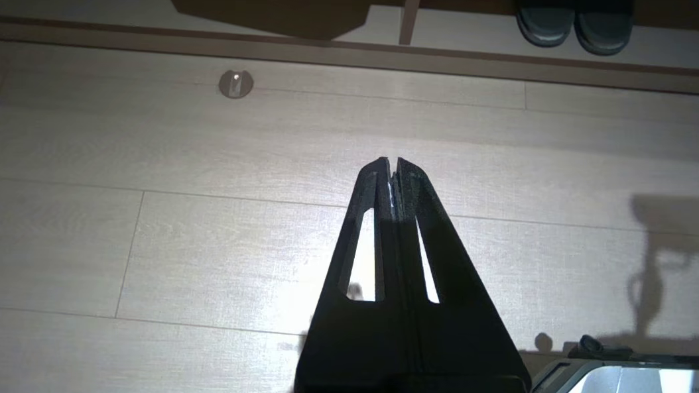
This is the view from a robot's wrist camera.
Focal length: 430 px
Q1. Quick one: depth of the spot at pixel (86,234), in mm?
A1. 674 mm

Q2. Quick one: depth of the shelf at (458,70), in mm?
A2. 732 mm

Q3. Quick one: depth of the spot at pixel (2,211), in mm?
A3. 687 mm

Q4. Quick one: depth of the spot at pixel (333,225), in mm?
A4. 675 mm

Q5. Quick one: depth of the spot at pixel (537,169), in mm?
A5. 701 mm

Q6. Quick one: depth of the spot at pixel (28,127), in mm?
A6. 721 mm

